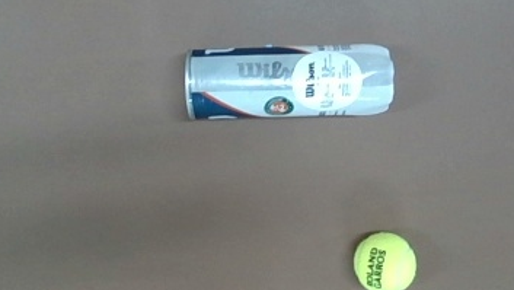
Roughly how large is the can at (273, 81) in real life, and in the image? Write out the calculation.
Real size ~ 20.8 cm
Opposite edges: (185, 83), (392, 79)
Apparent size = sqrt((392 - 185)**2 + (83 - 79)**2) = 207 px
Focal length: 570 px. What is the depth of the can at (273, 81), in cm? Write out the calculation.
Distance from the camera = focal length * real size / apparent size = 570 * 20.8 / 207 = 57.3 cm
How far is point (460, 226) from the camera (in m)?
0.66
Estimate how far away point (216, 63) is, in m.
0.57
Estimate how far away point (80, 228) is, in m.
0.66
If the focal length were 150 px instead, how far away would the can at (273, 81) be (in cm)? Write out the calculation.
Distance from the camera = focal length * real size / apparent size = 150 * 20.8 / 207 = 15.1 cm
